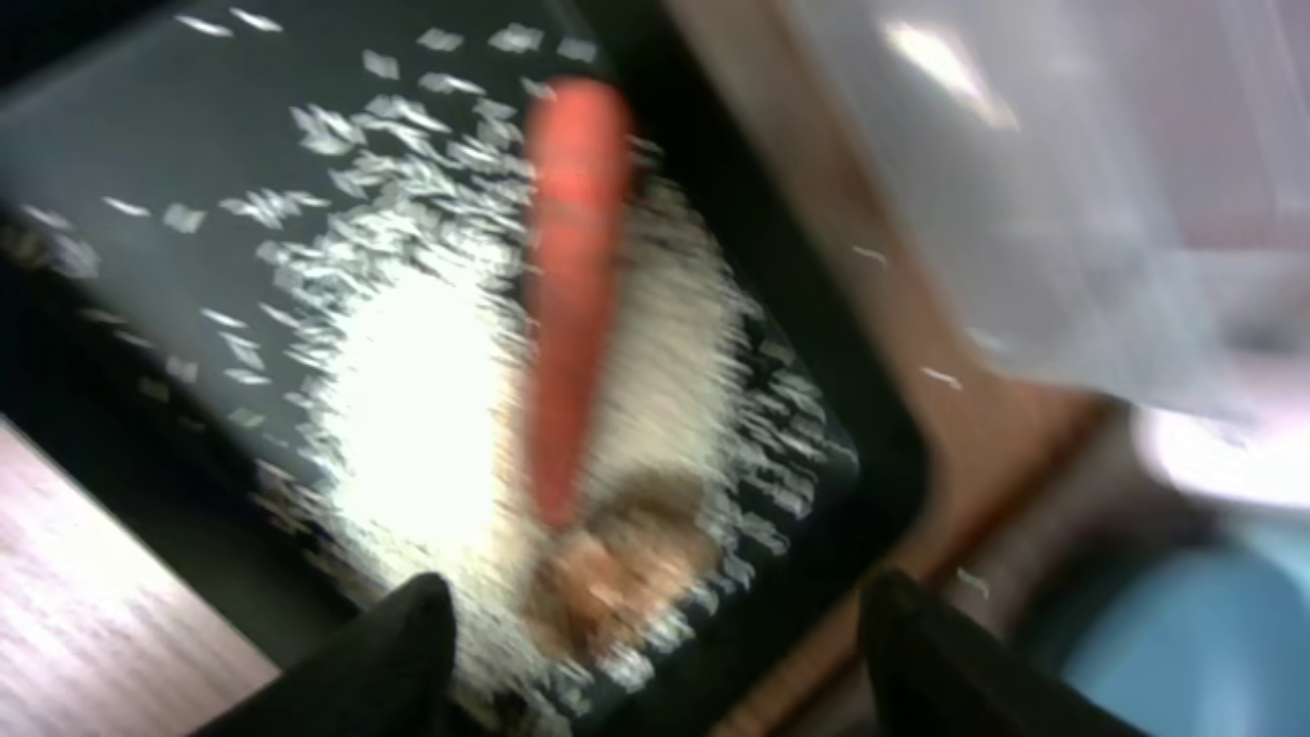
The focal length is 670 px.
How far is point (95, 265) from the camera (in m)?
0.17
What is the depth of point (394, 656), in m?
0.07
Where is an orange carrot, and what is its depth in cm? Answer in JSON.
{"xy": [580, 125], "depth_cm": 18.8}
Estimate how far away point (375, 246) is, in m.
0.20
